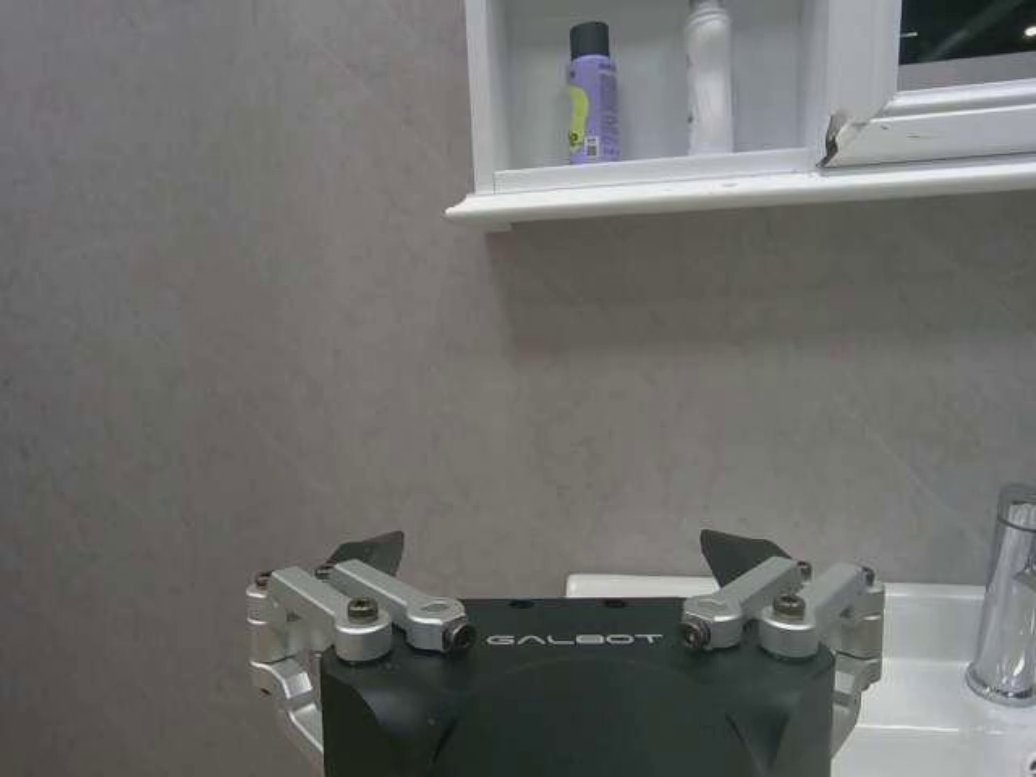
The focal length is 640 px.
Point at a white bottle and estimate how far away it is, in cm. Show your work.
Pixel: (706, 76)
Opposite edges: (687, 77), (731, 76)
Span in pixels = √((731 − 687)² + (77 − 76)²) = 44 px
Physical span ≈ 3.6 cm
Depth = focal length × physical span ÷ span in pixels = 640 × 3.6 ÷ 44 = 52.4 cm
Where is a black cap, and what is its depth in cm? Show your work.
Pixel: (590, 41)
Opposite edges: (570, 41), (608, 37)
Span in pixels = √((608 − 570)² + (41 − 37)²) = 38 px
Physical span ≈ 3.3 cm
Depth = focal length × physical span ÷ span in pixels = 640 × 3.3 ÷ 38 = 55.6 cm
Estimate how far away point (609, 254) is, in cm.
63.2
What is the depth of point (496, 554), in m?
0.715
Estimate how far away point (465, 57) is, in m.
0.627
